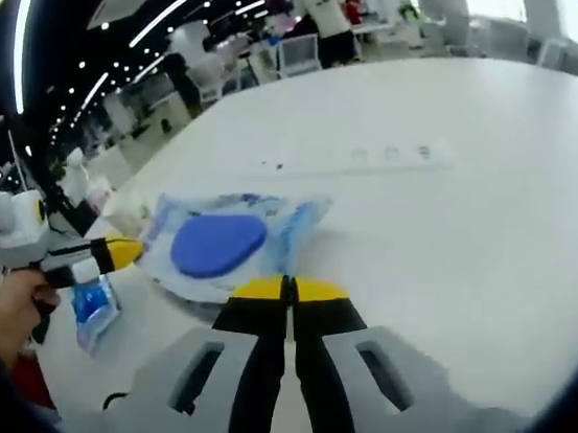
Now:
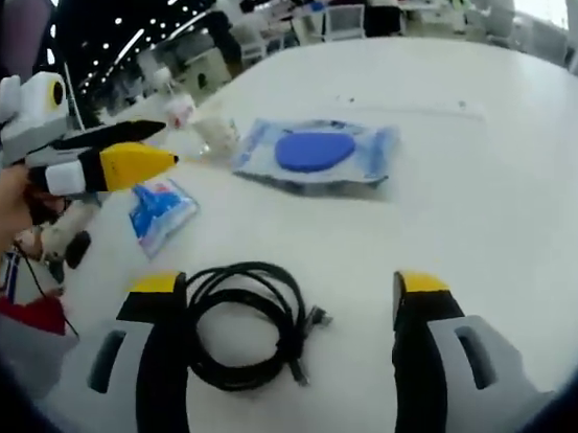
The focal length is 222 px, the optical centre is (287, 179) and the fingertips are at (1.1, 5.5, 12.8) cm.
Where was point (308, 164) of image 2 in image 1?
[203, 268]
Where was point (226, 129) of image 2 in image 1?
[134, 217]
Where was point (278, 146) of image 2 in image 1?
[177, 238]
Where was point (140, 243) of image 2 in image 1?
[80, 340]
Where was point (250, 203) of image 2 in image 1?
[153, 312]
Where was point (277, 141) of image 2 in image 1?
[179, 229]
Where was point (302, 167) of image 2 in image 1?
[197, 272]
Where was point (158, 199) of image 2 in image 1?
[91, 294]
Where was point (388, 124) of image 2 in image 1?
[317, 194]
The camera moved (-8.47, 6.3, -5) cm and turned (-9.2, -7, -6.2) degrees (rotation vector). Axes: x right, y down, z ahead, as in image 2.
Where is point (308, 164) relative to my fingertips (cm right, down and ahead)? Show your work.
Match in image 1: (203, 268)
Lens distortion: too large to triangulate
Depth by eye ≈ 25.4 cm
Right of the camera ≈ 2.5 cm
Down from the camera ≈ -1.6 cm
Offset = (right, down, depth) − fingertips = (2.5, -1.6, 25.4) − (1.1, 5.5, 12.8) = (1.4, -7.1, 12.6) cm
Is that point where the fingertips would close? no
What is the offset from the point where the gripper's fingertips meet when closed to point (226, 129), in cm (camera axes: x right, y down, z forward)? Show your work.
Match in image 1: (134, 217)
Lens distortion: too large to triangulate
Depth by eye ≈ 32.4 cm
Right of the camera ≈ -9.4 cm
Down from the camera ≈ -7.6 cm
Offset = (right, down, depth) − fingertips = (-9.4, -7.6, 32.4) − (1.1, 5.5, 12.8) = (-10.5, -13.1, 19.6) cm
Is that point where the fingertips would close? no
